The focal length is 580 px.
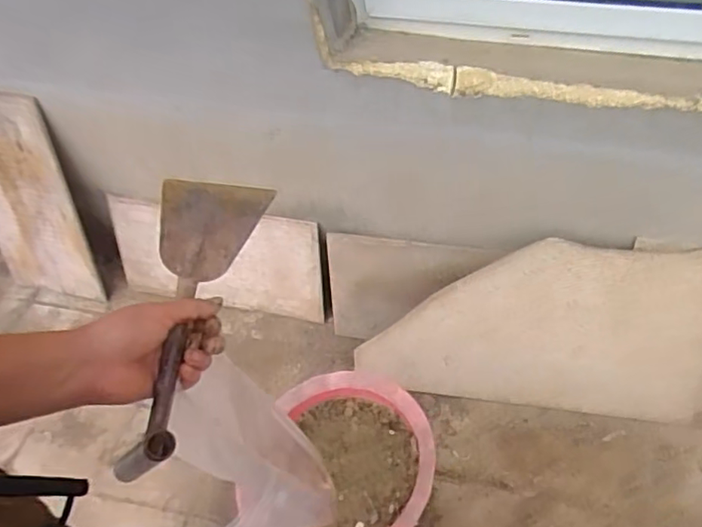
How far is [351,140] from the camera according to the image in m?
1.15

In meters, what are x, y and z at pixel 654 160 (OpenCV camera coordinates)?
(0.554, -0.190, 0.982)

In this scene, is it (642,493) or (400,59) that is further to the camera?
(642,493)

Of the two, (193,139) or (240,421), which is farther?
(193,139)

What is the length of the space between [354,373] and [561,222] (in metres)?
0.52

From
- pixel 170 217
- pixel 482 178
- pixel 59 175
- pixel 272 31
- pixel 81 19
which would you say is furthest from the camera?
pixel 59 175

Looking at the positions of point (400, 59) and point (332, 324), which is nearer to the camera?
point (400, 59)

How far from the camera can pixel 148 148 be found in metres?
1.37

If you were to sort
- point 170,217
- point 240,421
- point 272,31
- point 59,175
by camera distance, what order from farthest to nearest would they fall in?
point 59,175 > point 272,31 > point 240,421 > point 170,217

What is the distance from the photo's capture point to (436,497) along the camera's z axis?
128.4 cm

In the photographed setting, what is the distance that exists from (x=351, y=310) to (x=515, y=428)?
1.647 feet

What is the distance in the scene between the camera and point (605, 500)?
1209 millimetres

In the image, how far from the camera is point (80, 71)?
132.5 cm

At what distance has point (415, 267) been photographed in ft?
4.54

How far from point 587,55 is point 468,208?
0.39 m

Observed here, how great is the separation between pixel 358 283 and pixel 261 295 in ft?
0.93

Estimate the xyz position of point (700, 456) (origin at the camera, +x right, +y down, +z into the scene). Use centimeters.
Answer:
(79.0, 43.9, 121.2)

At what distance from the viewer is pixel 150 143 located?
136.1 cm

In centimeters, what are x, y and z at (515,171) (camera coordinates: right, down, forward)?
(32.5, -18.2, 110.2)

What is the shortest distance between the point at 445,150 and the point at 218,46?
0.46 m

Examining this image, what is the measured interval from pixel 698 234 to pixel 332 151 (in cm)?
75.6

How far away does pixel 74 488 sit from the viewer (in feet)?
0.78

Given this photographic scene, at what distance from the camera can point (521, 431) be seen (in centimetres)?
131.0
